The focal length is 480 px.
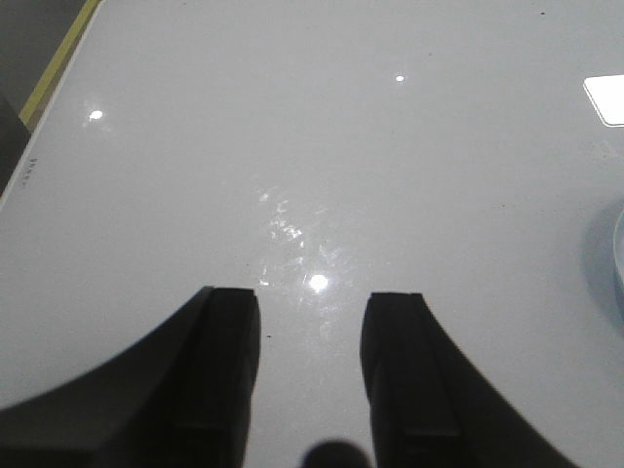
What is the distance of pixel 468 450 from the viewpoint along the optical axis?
0.226 feet

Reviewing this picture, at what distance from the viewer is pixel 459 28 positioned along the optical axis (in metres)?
0.61

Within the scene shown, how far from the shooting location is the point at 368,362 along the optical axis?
107mm

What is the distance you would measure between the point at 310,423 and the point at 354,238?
15.8 cm

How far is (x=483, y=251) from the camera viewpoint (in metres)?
0.40

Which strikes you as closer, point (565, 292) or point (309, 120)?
point (565, 292)

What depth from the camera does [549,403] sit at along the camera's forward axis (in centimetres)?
32.6

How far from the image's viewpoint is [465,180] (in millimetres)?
453

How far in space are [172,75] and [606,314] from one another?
1.745 feet

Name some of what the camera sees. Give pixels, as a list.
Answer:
- yellow strip (58,63)

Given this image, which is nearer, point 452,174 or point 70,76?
point 452,174

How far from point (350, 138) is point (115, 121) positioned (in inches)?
10.98

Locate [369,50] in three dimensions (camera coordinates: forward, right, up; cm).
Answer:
(60.0, 7.0, 20.3)

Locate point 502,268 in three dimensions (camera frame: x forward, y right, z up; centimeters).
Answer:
(39.2, 15.5, -4.6)

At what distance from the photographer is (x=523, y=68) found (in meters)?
0.55

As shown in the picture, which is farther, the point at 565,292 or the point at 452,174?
the point at 452,174

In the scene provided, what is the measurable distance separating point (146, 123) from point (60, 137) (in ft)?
0.32

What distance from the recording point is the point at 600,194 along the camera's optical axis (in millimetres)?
426
